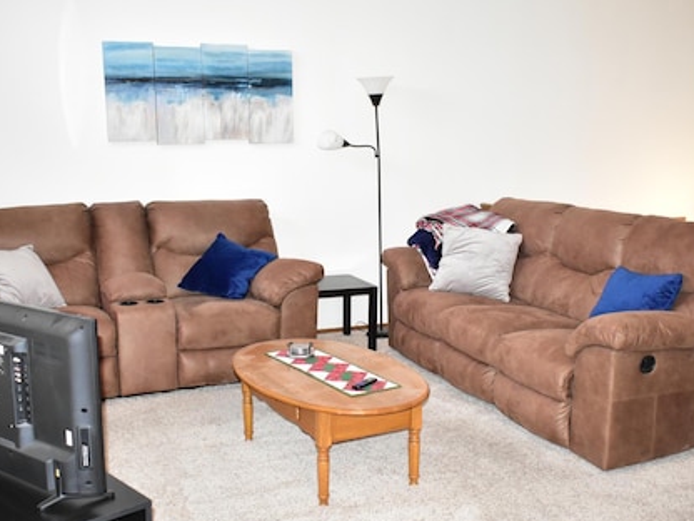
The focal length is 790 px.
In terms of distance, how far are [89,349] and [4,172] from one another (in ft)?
11.8

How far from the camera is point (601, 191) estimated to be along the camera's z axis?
6.51 m

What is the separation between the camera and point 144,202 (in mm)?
5172

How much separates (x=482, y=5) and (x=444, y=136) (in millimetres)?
986

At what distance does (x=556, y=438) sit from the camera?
3.50 metres

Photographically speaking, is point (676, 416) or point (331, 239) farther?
point (331, 239)

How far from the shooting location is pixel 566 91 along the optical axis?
20.6ft

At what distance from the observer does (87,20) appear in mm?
4893

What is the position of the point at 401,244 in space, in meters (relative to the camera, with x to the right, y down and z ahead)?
(0.41, -0.12, 5.94)

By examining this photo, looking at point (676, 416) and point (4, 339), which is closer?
point (4, 339)

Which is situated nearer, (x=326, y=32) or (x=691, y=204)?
(x=326, y=32)

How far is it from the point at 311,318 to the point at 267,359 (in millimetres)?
1023

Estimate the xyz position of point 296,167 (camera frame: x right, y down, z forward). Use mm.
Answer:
(-354, -642, 5520)

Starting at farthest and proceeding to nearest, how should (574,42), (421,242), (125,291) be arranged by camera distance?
(574,42) > (421,242) > (125,291)

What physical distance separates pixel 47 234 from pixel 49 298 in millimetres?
488

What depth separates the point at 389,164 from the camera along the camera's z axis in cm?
578

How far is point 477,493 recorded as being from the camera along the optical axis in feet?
10.2

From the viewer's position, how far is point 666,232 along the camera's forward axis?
3.94 metres

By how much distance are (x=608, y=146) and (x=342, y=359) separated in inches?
152

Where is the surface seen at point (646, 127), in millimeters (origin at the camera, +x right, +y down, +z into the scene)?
(2460, -1087, 6582)

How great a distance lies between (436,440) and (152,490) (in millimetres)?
1309

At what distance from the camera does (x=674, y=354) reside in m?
3.34

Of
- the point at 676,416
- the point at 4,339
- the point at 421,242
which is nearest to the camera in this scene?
the point at 4,339
